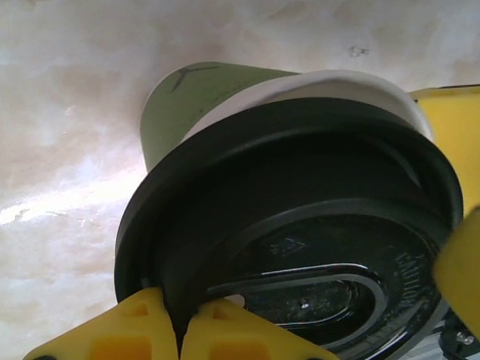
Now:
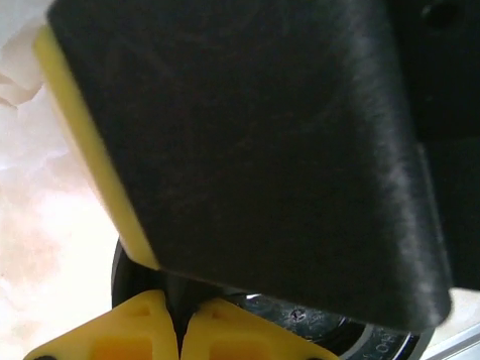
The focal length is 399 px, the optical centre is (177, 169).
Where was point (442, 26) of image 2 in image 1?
out of view
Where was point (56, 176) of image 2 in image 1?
[57, 86]
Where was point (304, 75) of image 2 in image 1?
moved
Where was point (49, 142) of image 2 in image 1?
[59, 49]
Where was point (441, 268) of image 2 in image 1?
moved
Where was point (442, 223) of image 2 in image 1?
moved
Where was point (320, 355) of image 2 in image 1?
on the gripper
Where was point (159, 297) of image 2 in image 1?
on the gripper
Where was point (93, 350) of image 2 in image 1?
on the gripper
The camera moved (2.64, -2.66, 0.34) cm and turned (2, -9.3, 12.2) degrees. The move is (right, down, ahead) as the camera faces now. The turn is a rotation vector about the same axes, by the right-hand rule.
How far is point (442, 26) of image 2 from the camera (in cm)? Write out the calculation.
Same point in image 1: out of view, so can't triangulate
Depth by eye ≈ 3.6 cm
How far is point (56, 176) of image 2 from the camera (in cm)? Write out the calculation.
Same point in image 1: (57, 86)
Lens distortion: small
With the camera's turn undone = (57, 86) rotated by (-2, 9.3, -12.2) degrees = (112, 122)
Disparity in x = 112 − 56 = 56 px
Pixels from centre = 112 − 177 = -65 px
Depth = (focal length × move right − pixels from centre × move ahead) ÷ disparity = (399 × 2.64 − (-65) × 0.34) ÷ 56 = (1053.36 − (-22.1)) ÷ 56 = 1075.46 ÷ 56 = 19.2 cm
